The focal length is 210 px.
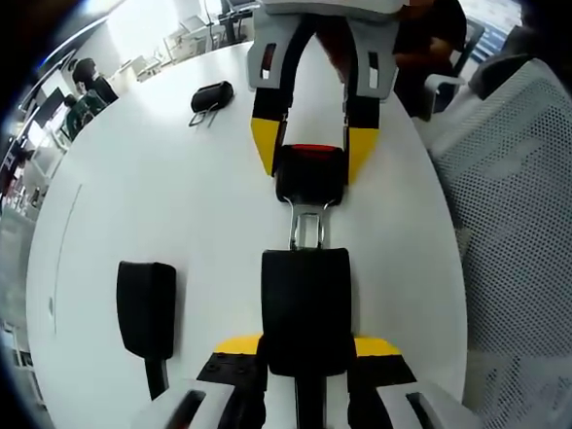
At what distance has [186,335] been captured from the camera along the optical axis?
0.122 m

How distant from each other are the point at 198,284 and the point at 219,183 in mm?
88

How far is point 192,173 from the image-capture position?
0.188 metres

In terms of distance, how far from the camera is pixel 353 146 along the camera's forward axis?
13.4 centimetres

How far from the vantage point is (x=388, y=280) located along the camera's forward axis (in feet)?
0.399

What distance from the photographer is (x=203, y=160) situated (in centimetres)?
19.4

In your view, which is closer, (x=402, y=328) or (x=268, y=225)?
(x=402, y=328)

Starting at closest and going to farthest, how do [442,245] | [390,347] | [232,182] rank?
[390,347]
[442,245]
[232,182]

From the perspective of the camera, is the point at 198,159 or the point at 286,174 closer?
the point at 286,174

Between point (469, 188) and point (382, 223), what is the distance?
0.100 meters

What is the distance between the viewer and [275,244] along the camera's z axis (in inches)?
5.67

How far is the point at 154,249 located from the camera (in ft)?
0.517

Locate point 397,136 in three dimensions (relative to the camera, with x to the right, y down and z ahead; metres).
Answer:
(0.111, -0.083, 0.178)

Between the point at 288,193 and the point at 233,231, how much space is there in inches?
1.97

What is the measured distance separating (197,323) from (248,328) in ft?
0.132

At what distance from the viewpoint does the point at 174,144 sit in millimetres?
217

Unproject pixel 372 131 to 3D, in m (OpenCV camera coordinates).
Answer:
(0.058, -0.059, 0.126)

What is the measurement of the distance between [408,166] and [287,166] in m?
0.110

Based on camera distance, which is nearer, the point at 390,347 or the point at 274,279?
the point at 390,347

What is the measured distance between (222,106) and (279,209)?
0.179 metres

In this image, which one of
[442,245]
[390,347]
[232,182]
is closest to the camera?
[390,347]

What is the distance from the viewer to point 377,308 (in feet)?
0.377

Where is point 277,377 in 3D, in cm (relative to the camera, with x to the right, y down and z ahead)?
(-0.8, 10.5, 10.3)
